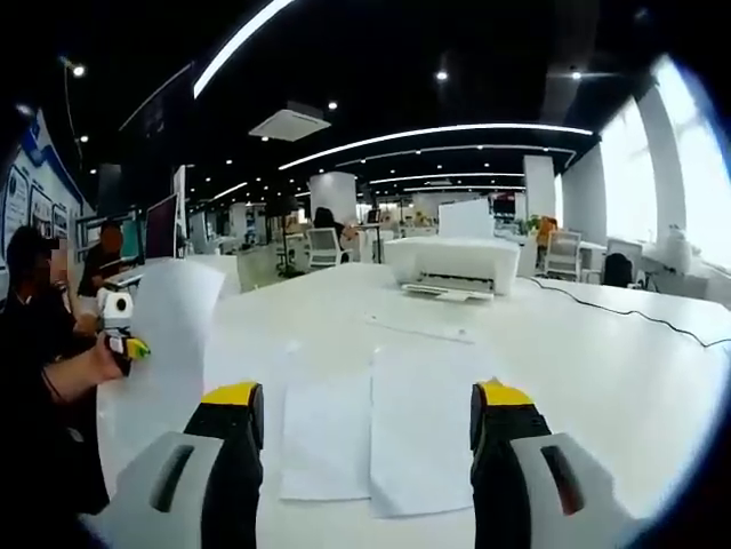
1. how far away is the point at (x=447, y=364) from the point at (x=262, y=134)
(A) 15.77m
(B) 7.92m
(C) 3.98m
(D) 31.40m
(C)
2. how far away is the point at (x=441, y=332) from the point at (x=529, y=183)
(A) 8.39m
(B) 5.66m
(B)
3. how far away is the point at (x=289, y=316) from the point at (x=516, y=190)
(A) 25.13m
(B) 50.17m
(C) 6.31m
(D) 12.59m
(C)
